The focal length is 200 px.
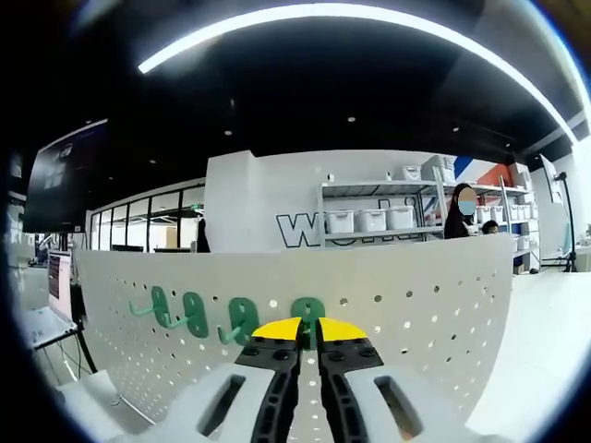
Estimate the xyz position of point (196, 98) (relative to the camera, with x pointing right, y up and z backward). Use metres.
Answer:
(-1.260, 1.464, -1.594)

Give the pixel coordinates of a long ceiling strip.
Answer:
[367,13]

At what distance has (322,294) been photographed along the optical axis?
13.5 centimetres

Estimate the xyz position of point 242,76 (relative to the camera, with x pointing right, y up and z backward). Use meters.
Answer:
(-0.650, 1.516, -1.448)

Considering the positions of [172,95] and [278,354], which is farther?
[172,95]

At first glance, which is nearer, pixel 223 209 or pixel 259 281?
pixel 259 281

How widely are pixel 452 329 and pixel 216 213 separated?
9.304ft

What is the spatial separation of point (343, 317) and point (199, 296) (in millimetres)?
120

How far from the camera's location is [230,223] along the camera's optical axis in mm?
2544

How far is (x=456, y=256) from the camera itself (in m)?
0.128

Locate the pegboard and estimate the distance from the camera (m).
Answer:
(434, 305), 0.125 m

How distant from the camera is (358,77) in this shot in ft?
4.914

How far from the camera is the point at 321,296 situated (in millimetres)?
135

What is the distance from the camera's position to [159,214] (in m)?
3.543

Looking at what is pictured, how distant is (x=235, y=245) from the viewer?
2.513 m

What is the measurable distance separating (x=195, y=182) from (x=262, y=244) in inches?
85.41

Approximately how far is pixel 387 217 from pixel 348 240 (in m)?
0.609

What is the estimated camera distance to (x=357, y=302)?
13.2cm

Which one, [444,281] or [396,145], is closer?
[444,281]
